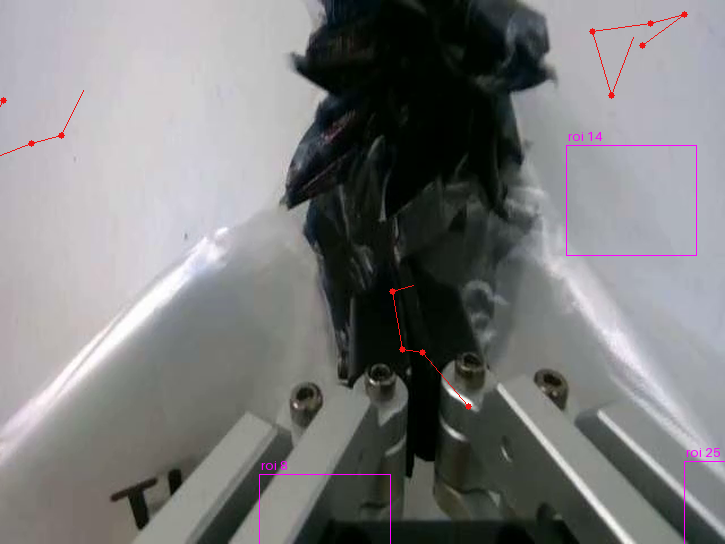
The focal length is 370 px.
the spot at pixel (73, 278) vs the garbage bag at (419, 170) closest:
garbage bag at (419, 170)
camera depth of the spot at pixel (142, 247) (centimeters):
21.6
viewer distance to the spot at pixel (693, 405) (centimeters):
11.8
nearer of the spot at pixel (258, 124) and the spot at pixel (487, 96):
spot at pixel (487, 96)
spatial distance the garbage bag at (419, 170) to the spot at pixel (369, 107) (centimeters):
2.2
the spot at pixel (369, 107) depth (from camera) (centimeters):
11.8
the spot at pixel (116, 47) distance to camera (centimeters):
21.0
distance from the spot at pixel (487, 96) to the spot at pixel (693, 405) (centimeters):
10.0
